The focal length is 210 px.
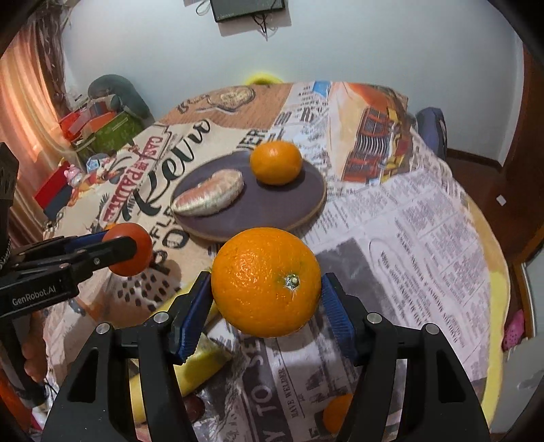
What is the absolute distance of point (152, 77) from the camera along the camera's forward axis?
41.48 inches

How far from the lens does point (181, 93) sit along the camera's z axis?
3.817ft

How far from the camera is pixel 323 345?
141mm

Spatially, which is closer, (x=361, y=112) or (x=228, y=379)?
(x=228, y=379)

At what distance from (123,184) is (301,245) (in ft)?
1.22

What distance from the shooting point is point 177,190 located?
0.26 metres

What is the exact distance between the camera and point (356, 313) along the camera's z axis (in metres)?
0.08

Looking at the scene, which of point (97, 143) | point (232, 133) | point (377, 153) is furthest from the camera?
point (97, 143)

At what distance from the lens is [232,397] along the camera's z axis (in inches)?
4.71

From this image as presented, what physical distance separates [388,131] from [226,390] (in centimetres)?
43.8

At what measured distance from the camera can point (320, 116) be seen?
0.37 metres

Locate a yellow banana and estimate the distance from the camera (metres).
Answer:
[200,360], 0.117 metres

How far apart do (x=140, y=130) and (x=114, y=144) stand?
306 mm

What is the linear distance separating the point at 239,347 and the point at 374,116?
0.43m

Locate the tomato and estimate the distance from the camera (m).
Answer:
[137,253], 0.149 m

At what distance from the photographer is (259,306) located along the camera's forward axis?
0.307 feet

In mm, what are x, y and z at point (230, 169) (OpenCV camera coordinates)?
(-53, -83, 302)

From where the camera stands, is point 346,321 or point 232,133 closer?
point 346,321

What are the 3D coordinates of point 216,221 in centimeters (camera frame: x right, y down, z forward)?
(-5.6, -0.4, 23.2)
